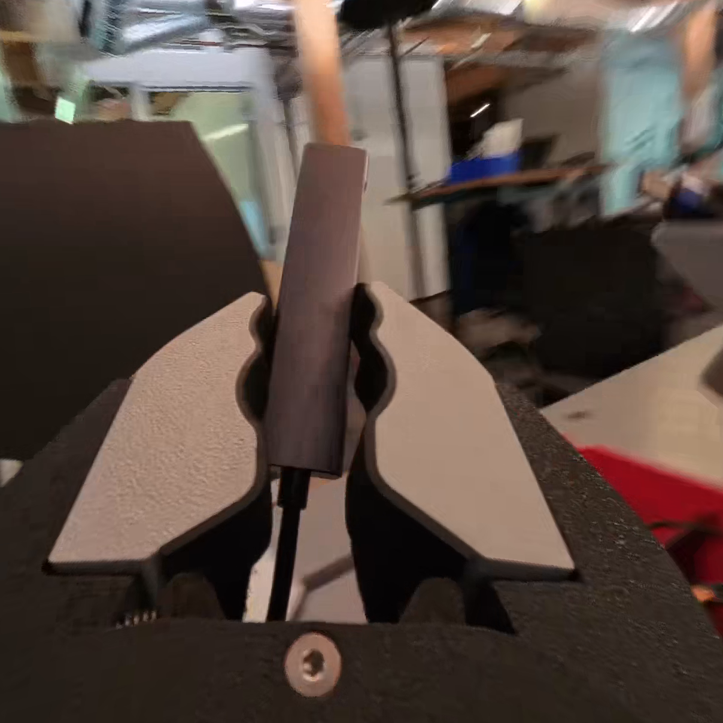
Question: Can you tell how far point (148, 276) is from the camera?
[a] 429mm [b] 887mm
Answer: [a] 429mm

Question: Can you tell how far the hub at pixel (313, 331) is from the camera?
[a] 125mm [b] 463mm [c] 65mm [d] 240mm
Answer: [a] 125mm

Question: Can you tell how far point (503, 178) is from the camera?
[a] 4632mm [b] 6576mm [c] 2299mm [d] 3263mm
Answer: [c] 2299mm

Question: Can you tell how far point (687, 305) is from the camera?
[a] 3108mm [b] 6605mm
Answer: [a] 3108mm

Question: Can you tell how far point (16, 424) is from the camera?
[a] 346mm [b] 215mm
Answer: [a] 346mm

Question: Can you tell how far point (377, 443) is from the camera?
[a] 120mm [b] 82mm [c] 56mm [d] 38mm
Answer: [b] 82mm

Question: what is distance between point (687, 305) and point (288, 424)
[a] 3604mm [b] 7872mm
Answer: [a] 3604mm

